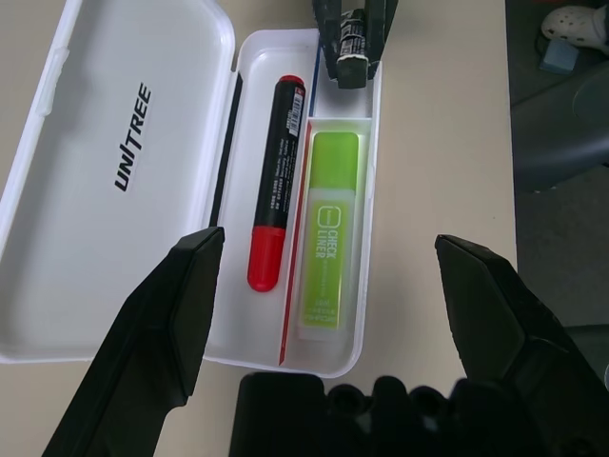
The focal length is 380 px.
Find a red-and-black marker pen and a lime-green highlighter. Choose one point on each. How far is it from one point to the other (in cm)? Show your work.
Red-and-black marker pen: at (274, 184), depth ~ 20.0 cm
Lime-green highlighter: at (328, 235), depth ~ 19.1 cm
Difference in the image plane ~ 3.9 cm
Depth difference = 20.0 - 19.1 = 0.9 cm
Total distance = sqrt(difference in the image plane**2 + depth difference**2) = sqrt(3.9**2 + 0.9**2) = 4.0 cm
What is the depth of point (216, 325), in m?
0.196
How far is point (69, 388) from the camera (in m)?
0.200
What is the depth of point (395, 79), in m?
0.224
